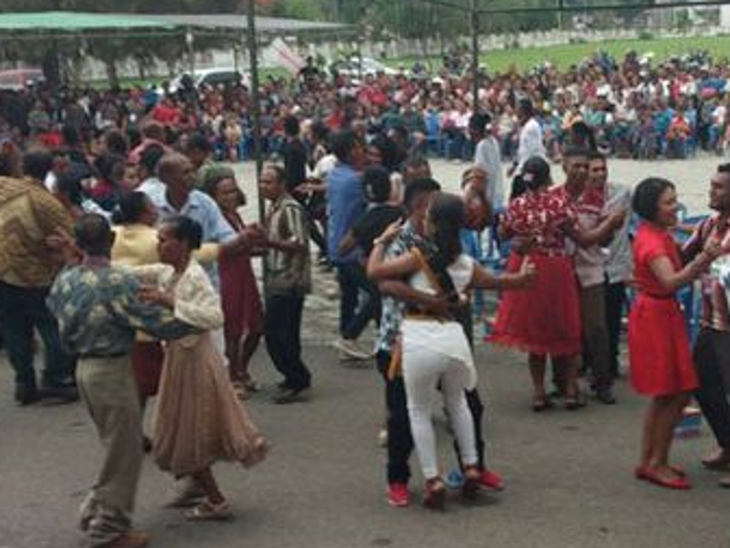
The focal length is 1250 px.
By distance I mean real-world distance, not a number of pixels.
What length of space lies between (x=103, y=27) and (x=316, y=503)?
56.9 feet

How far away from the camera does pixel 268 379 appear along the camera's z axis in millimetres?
8756

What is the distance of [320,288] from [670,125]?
13.0 m

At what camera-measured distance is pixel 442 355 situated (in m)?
5.63

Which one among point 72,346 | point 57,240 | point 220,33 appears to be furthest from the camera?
point 220,33

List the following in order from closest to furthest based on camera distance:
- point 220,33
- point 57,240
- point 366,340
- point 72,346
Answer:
point 72,346
point 57,240
point 366,340
point 220,33

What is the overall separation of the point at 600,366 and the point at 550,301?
2.05 feet

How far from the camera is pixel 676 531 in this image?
544 cm

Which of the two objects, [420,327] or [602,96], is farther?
[602,96]

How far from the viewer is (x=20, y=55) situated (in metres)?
32.6

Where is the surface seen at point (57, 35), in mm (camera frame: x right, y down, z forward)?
(-5425, -4227, 22985)

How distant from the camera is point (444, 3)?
488 inches

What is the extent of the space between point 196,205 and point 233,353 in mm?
1168

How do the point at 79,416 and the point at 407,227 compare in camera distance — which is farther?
the point at 79,416

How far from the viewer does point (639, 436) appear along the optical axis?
6856mm

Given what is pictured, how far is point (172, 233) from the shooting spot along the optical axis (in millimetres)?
5697

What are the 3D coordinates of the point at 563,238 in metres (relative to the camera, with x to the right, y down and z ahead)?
(1.16, -0.21, 7.23)

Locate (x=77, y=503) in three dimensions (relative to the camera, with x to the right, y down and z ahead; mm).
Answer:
(-1432, 1151, 6437)

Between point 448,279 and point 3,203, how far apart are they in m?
3.70

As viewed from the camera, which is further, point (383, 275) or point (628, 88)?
point (628, 88)

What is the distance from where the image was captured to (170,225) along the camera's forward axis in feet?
18.7

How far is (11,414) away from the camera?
8.26m

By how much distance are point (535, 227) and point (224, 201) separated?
2150 mm
